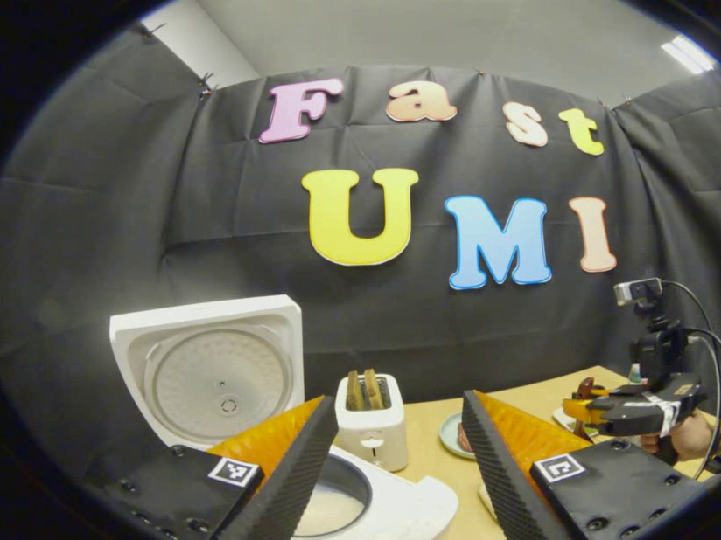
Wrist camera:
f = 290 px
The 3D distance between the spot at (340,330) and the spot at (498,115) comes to 102 centimetres.
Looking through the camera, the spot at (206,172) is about 84 centimetres away.
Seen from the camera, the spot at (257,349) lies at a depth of 34 centimetres.
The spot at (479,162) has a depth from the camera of 80 centimetres.
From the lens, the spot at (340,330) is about 81 centimetres away.
